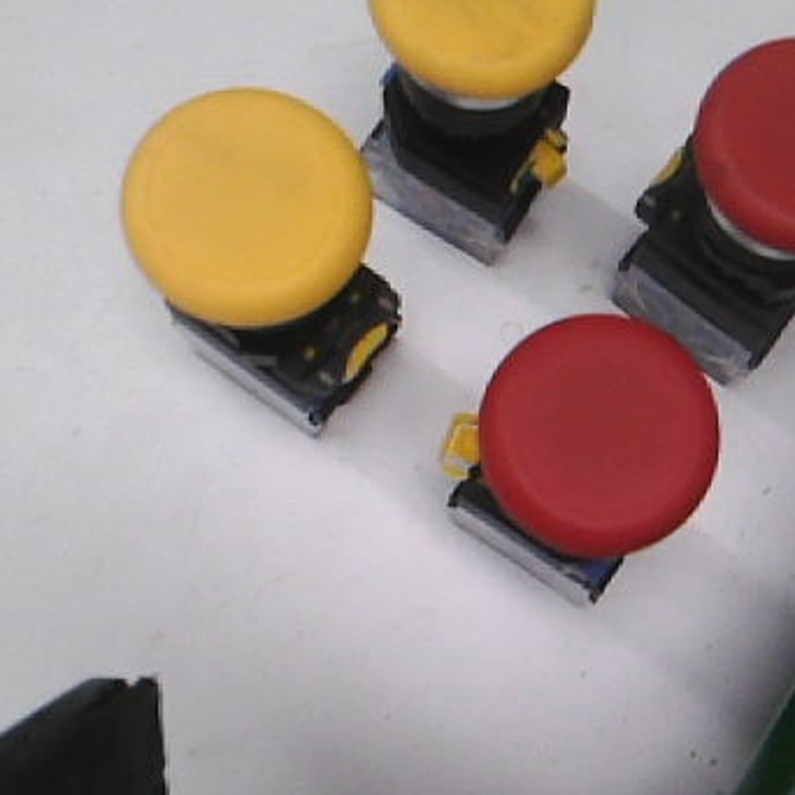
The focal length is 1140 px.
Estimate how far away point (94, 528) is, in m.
0.24
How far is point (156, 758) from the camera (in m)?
0.10
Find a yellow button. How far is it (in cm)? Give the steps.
Location: (247, 201)
Edges: (124, 208), (370, 208)
Span in the image = 370 - 124 = 246 px
Real span: about 3.7 cm
Depth = focal length * real span / span in the image = 1140 * 3.7 / 246 = 17.1 cm
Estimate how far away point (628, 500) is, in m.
0.17
